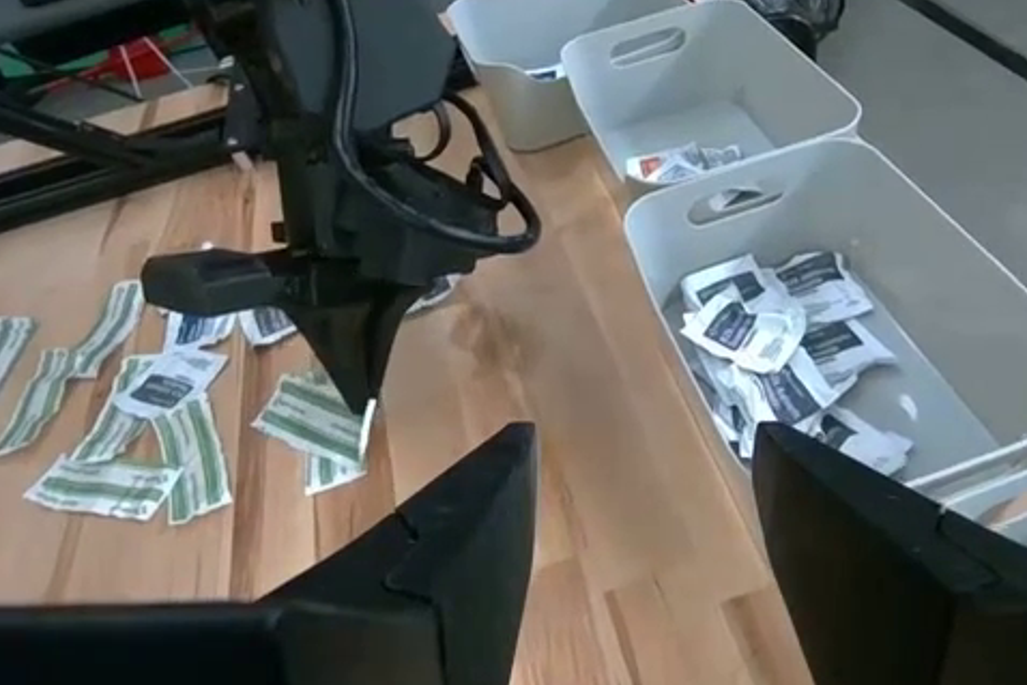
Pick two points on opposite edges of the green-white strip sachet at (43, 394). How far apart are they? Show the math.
Real size ≈ 7.6 cm
Opposite edges: (15, 449), (67, 350)
Size in the image = √((67 - 15)² + (449 - 350)²) = 112 px
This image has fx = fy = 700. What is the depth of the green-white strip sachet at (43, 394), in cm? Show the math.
Distance from the camera = focal length · real size / size in the image = 700 · 7.6 / 112 = 47.5 cm
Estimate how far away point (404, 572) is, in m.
0.062
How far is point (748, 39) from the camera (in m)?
0.495
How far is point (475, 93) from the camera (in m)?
0.633
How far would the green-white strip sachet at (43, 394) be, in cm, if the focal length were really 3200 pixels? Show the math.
Distance from the camera = focal length · real size / size in the image = 3200 · 7.6 / 112 = 217.1 cm
